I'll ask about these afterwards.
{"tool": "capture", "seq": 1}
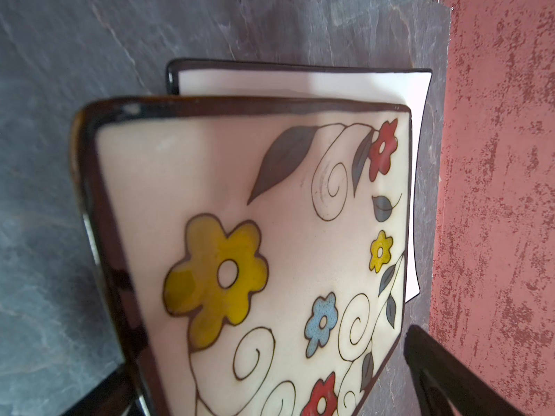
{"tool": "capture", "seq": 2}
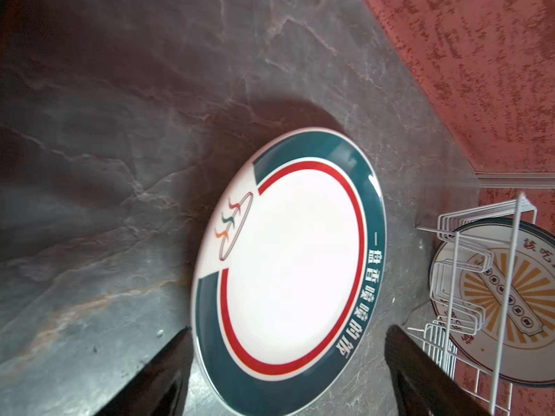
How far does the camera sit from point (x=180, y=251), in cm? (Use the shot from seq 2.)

13.7 cm

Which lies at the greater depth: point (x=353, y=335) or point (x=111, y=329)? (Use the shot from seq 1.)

Point (x=353, y=335)

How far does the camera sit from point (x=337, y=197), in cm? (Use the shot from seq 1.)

14.1 cm

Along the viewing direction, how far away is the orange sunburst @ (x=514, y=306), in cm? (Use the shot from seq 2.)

30.1 cm

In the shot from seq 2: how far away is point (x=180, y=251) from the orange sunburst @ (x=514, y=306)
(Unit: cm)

42.3 cm

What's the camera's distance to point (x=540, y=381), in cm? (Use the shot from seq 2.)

26.0 cm

